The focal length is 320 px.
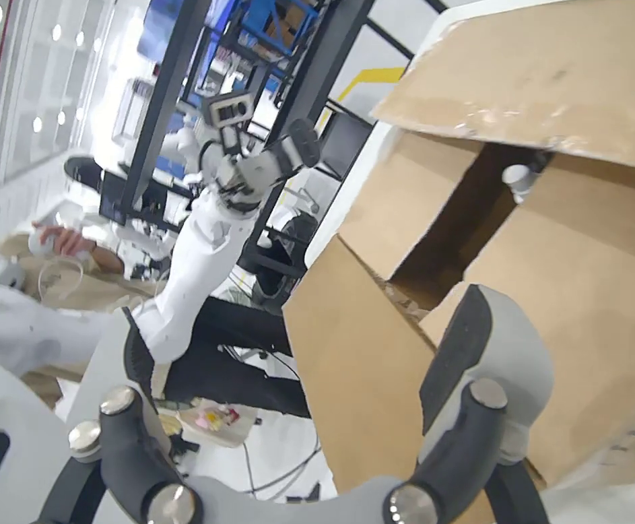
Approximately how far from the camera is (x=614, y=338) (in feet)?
0.455

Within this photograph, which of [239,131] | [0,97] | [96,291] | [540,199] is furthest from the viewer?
[0,97]

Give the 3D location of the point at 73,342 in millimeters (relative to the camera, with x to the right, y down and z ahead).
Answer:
(-391, 132, 489)

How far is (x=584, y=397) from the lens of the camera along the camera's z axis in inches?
5.58

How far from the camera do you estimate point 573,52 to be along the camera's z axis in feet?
0.633

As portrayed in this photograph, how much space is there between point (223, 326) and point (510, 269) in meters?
0.973

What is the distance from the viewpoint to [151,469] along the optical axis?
6.1 cm

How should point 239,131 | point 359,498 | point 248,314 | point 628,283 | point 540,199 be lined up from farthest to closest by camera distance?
point 248,314 → point 239,131 → point 540,199 → point 628,283 → point 359,498

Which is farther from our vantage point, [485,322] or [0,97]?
[0,97]

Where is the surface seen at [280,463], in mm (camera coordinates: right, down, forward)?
(-192, 1009, 1538)

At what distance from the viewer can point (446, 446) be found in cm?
6.5

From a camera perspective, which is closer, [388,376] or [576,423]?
[576,423]

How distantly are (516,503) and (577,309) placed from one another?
120 millimetres

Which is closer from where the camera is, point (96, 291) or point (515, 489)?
point (515, 489)

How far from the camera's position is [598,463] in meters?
0.144

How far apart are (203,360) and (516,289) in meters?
0.961

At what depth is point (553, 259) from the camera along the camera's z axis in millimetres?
173

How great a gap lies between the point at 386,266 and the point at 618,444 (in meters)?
0.192

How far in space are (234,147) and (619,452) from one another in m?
0.483

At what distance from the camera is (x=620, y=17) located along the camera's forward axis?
172 mm

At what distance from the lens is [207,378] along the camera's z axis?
97.1 centimetres

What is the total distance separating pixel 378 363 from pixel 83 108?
609.5 cm

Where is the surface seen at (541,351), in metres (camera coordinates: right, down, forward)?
(0.055, 0.023, 0.079)
